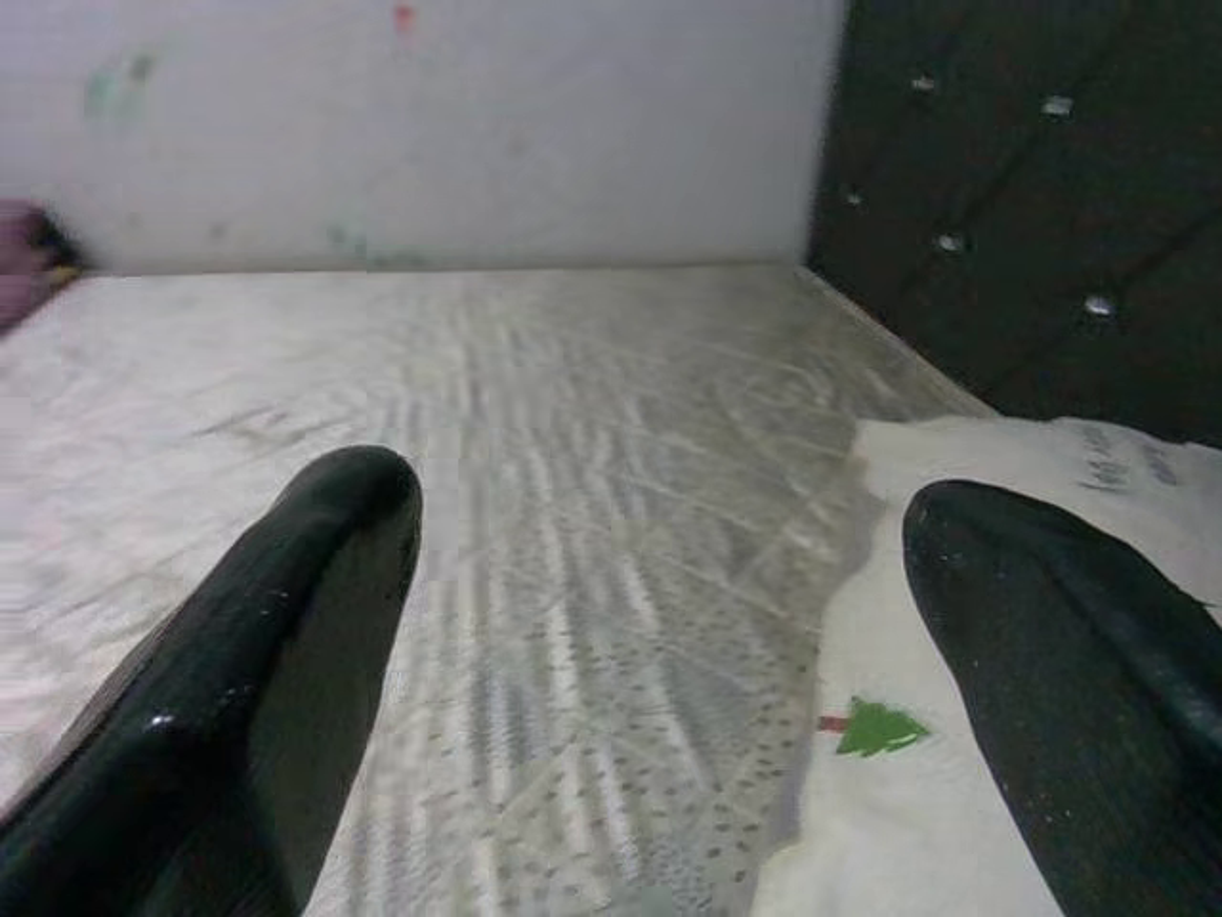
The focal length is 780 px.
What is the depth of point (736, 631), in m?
0.62
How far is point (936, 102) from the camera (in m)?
1.01
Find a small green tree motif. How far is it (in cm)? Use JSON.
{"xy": [871, 728], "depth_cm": 39.6}
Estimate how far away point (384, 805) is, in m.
0.47
